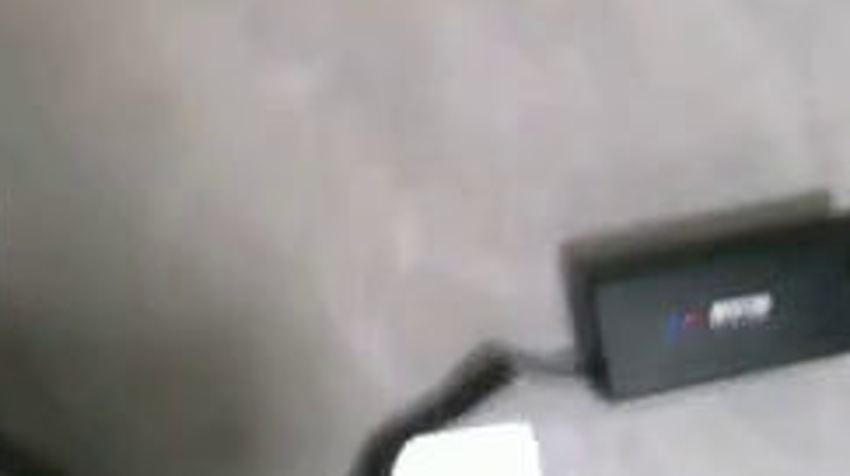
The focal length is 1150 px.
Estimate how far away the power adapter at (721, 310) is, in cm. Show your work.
Real size ≈ 10.9 cm
Edge pixels: (704, 220), (733, 374)
Size in the image = √((733 - 704)² + (374 - 220)²) = 157 px
Distance = focal length × real size / size in the image = 1150 × 10.9 / 157 = 79.8 cm
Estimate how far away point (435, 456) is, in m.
0.786
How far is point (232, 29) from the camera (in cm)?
77.3
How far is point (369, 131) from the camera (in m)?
0.776
